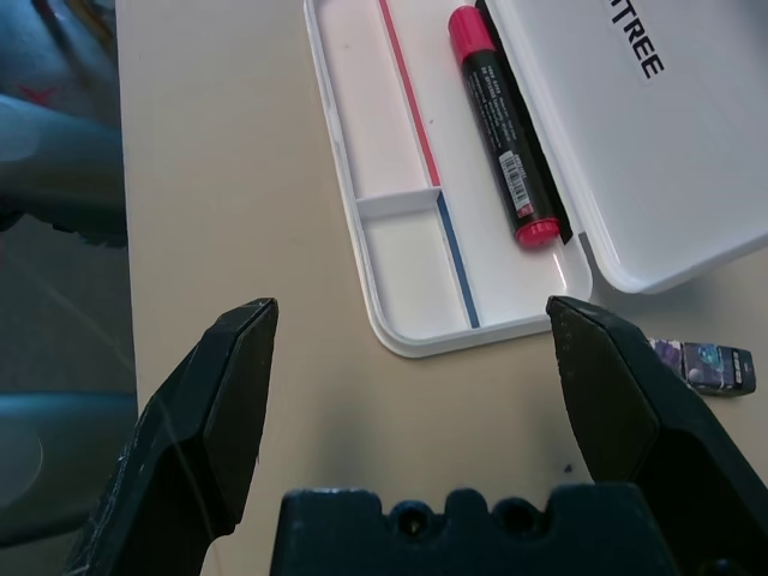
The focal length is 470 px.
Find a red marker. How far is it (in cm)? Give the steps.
Position in the image: (526, 203)
Endpoints: (483, 133), (518, 120)
Size in pixels = sqrt((518 - 483)^2 + (133 - 120)^2) = 37 px
Actual size ≈ 1.5 cm
Distance = focal length * actual size / size in pixels = 470 * 1.5 / 37 = 19.1 cm
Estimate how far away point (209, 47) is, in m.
0.24
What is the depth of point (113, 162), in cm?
41.2
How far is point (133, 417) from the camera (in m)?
0.35
